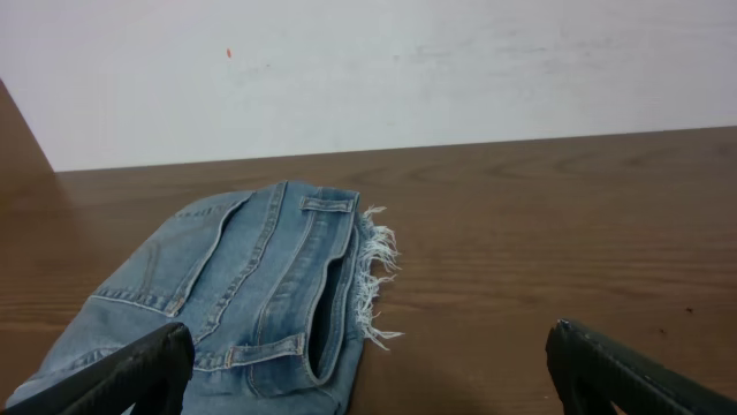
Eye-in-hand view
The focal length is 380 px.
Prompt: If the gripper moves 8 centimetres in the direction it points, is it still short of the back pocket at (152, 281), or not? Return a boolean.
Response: true

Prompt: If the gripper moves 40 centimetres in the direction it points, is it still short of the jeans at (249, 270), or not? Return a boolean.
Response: false

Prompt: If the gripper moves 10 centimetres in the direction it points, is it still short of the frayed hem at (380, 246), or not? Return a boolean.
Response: true

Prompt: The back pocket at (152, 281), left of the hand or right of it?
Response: left

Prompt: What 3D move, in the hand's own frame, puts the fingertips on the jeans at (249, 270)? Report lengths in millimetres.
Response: left by 95, down by 100, forward by 170

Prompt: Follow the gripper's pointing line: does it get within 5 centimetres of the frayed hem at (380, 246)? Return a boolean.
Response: false

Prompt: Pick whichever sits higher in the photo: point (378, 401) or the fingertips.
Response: the fingertips

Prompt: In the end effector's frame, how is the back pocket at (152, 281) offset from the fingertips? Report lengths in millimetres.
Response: left by 171, down by 108, forward by 166

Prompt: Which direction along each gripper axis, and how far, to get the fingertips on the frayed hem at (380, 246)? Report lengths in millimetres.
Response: right by 9, down by 112, forward by 225

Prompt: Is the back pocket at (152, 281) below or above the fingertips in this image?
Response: above

